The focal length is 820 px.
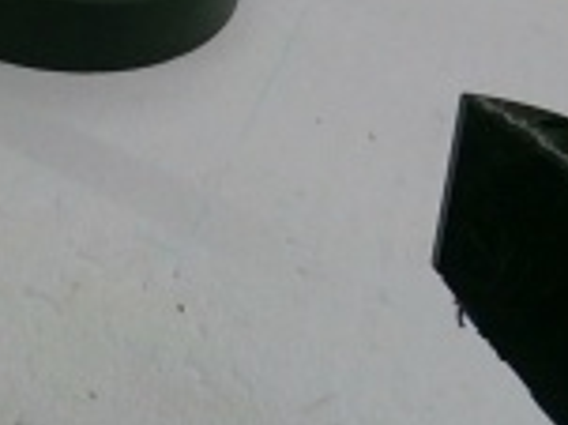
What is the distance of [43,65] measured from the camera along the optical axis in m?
0.270

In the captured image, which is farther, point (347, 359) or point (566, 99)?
point (566, 99)

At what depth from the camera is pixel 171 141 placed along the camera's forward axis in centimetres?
26.6

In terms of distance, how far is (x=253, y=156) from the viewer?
0.273m

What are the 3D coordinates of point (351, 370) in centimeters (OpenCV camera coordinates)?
(1.6, 4.2, 22.7)

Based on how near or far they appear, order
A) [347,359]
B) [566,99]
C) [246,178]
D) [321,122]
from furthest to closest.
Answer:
[566,99], [321,122], [246,178], [347,359]

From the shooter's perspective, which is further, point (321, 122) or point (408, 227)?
point (321, 122)

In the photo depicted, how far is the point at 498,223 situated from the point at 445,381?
0.138m

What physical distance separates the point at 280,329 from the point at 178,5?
11.8 cm

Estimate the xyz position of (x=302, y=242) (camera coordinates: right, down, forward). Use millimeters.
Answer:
(4, 9, 254)

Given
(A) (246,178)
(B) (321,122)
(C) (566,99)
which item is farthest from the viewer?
(C) (566,99)

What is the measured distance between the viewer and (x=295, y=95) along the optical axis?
0.992ft

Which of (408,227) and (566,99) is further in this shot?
(566,99)

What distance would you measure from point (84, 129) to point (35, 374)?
0.092 metres

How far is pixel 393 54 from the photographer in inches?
13.31

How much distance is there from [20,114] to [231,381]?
0.111 metres

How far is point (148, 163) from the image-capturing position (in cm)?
25.6

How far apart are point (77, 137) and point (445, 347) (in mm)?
125

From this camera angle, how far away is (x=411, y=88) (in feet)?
1.066

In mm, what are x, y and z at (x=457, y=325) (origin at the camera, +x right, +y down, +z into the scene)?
(47, 32, 250)

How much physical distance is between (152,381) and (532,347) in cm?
12.4

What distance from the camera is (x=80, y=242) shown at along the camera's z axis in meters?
0.227

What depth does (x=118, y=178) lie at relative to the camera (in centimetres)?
24.8
